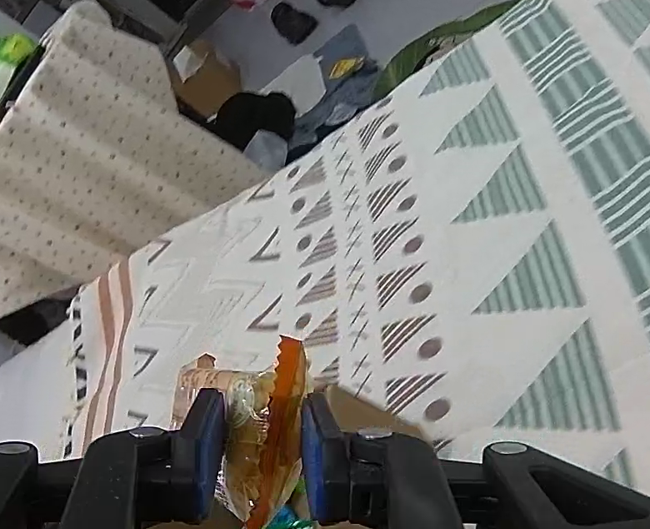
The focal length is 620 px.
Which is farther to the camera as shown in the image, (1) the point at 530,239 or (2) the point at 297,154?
(2) the point at 297,154

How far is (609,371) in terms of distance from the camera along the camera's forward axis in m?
0.30

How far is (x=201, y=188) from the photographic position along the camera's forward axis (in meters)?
0.97

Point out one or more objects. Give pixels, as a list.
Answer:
- orange-edged clear wrapper (274, 443)

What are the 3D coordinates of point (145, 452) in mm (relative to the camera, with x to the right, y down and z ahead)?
(-28, 30, 92)

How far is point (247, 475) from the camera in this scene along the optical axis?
0.423 feet

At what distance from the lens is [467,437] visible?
0.34 m

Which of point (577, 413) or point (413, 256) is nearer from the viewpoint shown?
point (577, 413)

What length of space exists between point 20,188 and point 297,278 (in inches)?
18.97

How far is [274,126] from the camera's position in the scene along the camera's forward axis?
5.181 ft

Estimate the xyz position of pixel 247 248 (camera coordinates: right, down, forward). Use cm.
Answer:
(-7.8, -1.7, 63.1)

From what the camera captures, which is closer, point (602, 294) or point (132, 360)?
point (602, 294)

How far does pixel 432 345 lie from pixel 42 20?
2.85 m

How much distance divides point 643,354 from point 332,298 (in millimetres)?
266

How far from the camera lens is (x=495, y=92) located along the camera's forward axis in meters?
0.48

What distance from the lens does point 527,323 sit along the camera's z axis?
356 mm

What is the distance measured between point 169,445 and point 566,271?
0.31 meters

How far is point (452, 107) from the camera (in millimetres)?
512
